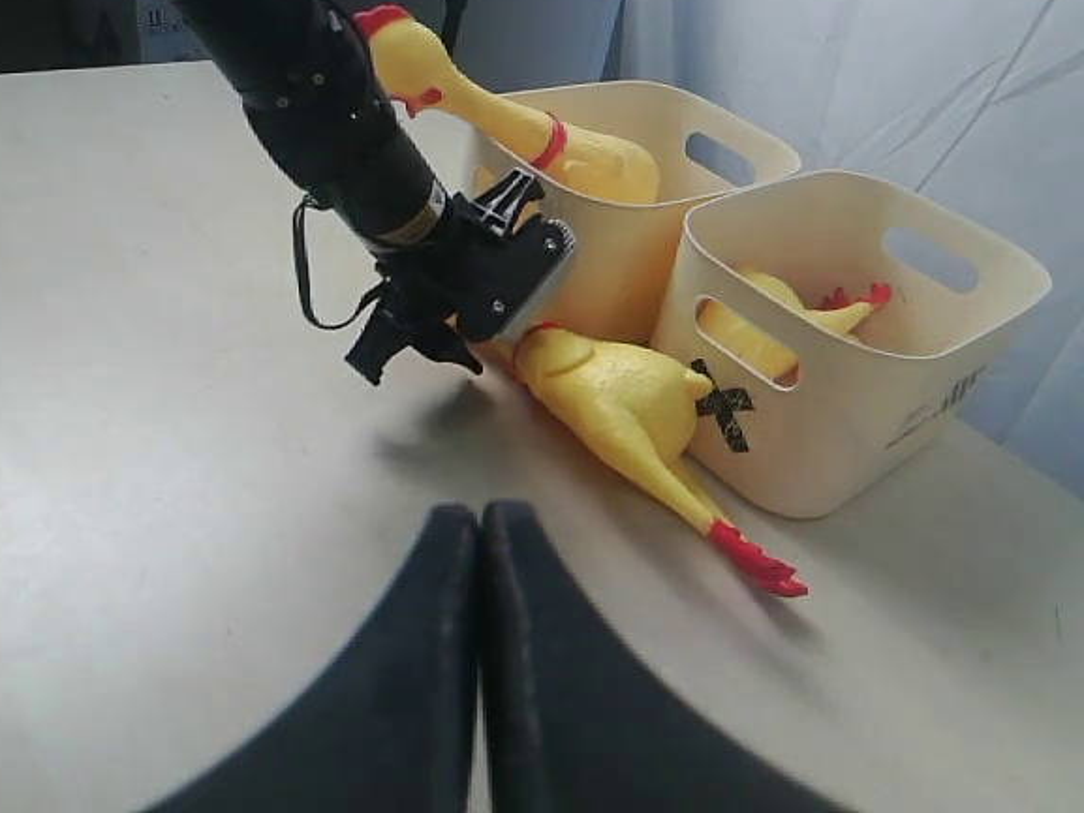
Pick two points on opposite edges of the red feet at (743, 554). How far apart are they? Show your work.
Physical size: about 6.4 cm
Opposite edges: (709, 531), (804, 596)
Size in the image = sqrt((804 - 709)^2 + (596 - 531)^2) = 115 px
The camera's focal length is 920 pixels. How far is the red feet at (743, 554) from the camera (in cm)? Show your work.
Distance = focal length * physical size / size in the image = 920 * 6.4 / 115 = 51.2 cm
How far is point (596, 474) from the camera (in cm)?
58.8
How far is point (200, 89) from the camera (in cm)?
96.3
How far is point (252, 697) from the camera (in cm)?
42.9
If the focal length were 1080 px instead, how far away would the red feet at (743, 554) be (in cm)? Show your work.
Distance = focal length * physical size / size in the image = 1080 * 6.4 / 115 = 60.1 cm
